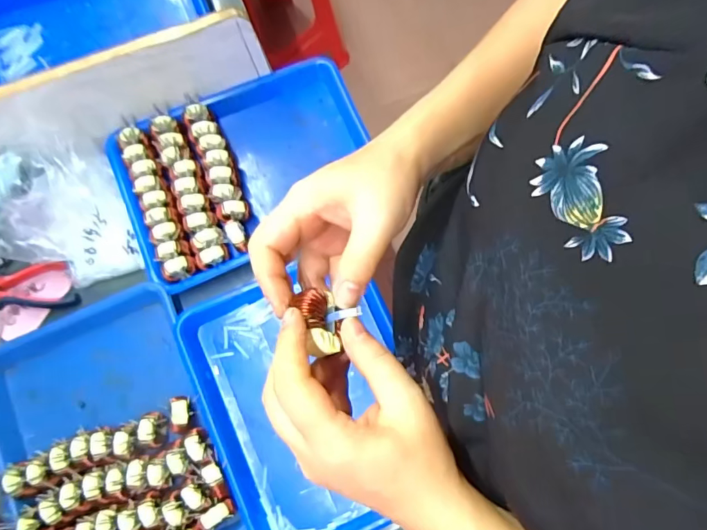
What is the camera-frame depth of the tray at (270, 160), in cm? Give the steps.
Opposite edges: (130, 220), (366, 126)
Physical size parallel to the image plane ~ 34.8 cm
Size in the image = sqrt((366 - 130)**2 + (220 - 126)**2) = 254 px
Focal length ~ 450 px
Distance = focal length * physical size / size in the image = 450 * 34.8 / 254 = 61.7 cm
